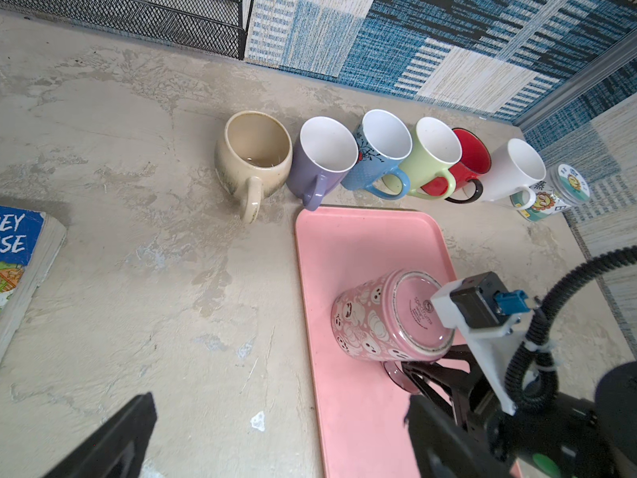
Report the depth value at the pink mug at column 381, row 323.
approximately 27.8 cm
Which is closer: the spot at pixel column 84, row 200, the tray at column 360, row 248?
the spot at pixel column 84, row 200
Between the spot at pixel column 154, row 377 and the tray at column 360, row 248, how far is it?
approximately 31.2 cm
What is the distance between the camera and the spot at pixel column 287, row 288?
approximately 36.0 cm
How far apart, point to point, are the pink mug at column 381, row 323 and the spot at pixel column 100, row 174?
approximately 37.6 cm
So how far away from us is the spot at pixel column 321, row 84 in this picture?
approximately 53.9 cm
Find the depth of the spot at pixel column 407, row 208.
approximately 50.8 cm
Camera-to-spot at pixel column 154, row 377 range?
approximately 26.4 cm
